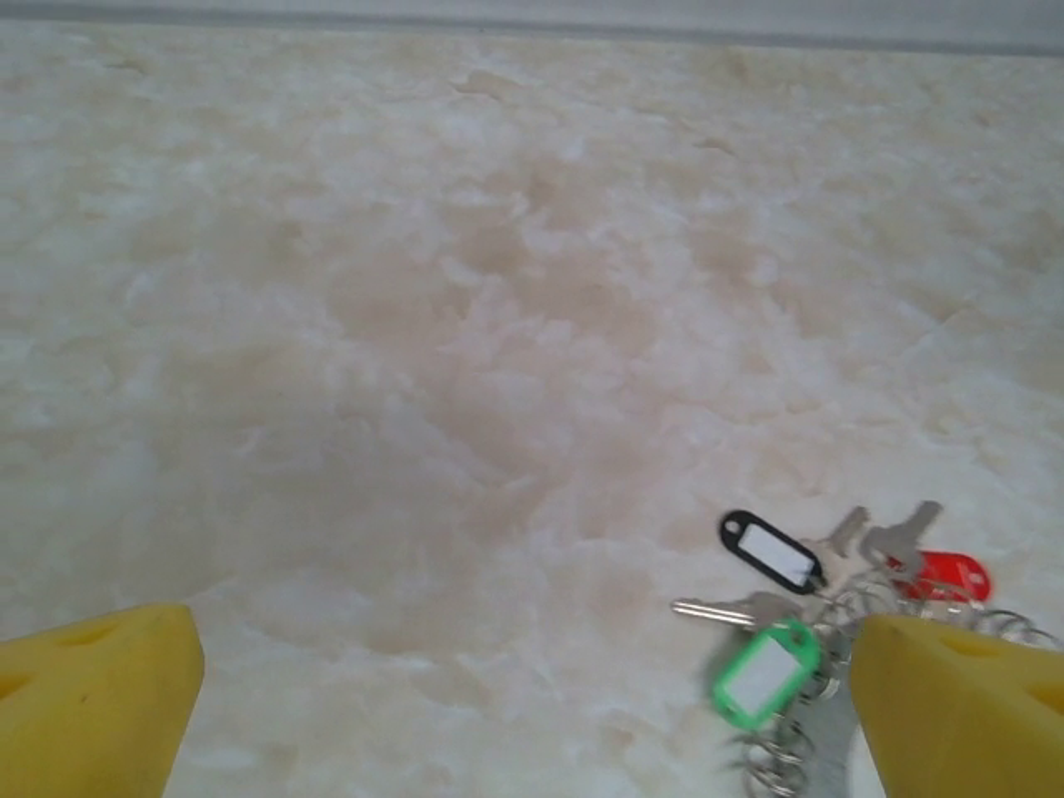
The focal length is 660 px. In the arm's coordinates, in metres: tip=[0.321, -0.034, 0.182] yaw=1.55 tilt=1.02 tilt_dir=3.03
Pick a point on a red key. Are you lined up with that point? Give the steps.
Red key: at (948, 576)
Going straight down, the gripper lands at: (455, 745)
Offset right in the image ≈ 0.216 m
Offset up in the image ≈ 0.070 m
Image right, in the arm's axes = (cos(yaw), sin(yaw)) = (cos(1.55), sin(1.55)) = (0.021, 1.000)
Image up, in the arm's axes = (-sin(yaw), cos(yaw)) = (-1.000, 0.021)
Move = offset right × image right + offset up × image up = 0.216 × (0.021, 1.000) + 0.070 × (-1.000, 0.021) = (-0.065, 0.217) m
Target = tip + move = (0.321, -0.034) + (-0.065, 0.217) = (0.256, 0.183) m
Length of the move = √((-0.065)² + 0.217²) = 0.227 m
Lined up (within 0.02 m)? 0.227 ≥ 0.02, so no
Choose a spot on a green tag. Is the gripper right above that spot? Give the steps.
Green tag: at (765, 670)
Going straight down, the gripper lands at: (455, 745)
Offset right in the image ≈ 0.117 m
Offset up in the image ≈ 0.026 m
Image right, in the arm's axes = (cos(yaw), sin(yaw)) = (cos(1.55), sin(1.55)) = (0.021, 1.000)
Image up, in the arm's axes = (-sin(yaw), cos(yaw)) = (-1.000, 0.021)
Move = offset right × image right + offset up × image up = 0.117 × (0.021, 1.000) + 0.026 × (-1.000, 0.021) = (-0.024, 0.118) m
Target = tip + move = (0.321, -0.034) + (-0.024, 0.118) = (0.297, 0.084) m
Length of the move = √((-0.024)² + 0.118²) = 0.120 m
Lined up (within 0.02 m)? 0.120 ≥ 0.02, so no
